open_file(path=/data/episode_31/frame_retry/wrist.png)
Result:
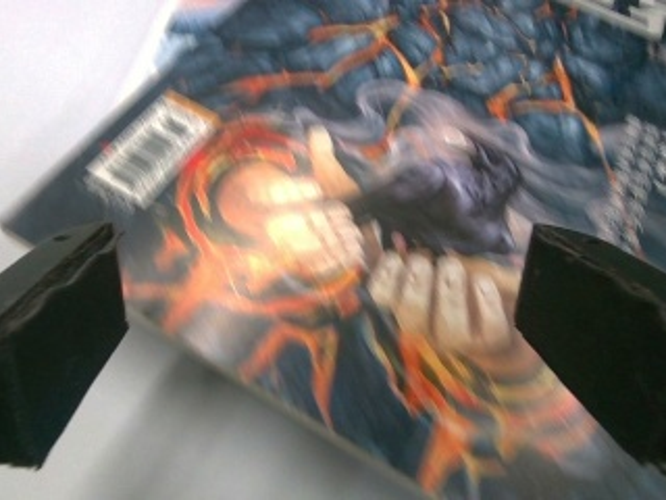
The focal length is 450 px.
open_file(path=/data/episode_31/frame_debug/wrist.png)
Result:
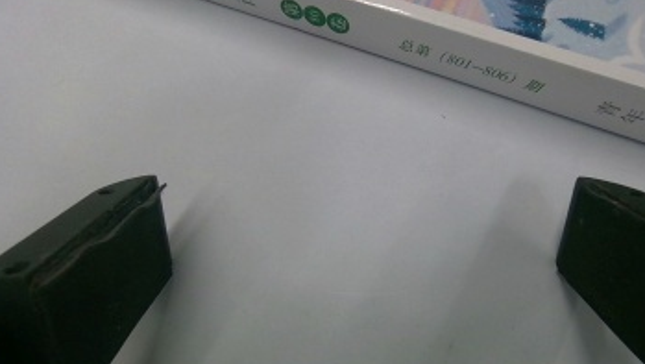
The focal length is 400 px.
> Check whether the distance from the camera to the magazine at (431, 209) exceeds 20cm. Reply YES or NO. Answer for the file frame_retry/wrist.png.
NO.
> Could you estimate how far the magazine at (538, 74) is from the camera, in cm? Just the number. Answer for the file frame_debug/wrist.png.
10.1
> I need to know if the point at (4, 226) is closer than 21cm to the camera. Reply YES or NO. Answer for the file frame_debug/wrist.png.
YES.
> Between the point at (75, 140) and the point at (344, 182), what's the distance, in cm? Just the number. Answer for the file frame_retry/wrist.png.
10.2
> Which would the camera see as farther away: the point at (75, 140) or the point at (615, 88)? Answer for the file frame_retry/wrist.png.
point at (615, 88)
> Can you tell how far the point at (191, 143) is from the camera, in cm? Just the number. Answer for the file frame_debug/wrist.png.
10.9
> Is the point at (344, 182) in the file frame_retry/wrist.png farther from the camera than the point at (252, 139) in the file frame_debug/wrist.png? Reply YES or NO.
YES.
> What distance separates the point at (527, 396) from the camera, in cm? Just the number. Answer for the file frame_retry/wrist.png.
11.8
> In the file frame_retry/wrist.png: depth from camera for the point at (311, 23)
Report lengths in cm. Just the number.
17.2
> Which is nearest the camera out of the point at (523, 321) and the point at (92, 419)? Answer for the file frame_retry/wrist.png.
point at (523, 321)
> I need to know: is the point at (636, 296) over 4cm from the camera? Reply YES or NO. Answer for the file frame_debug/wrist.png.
YES.
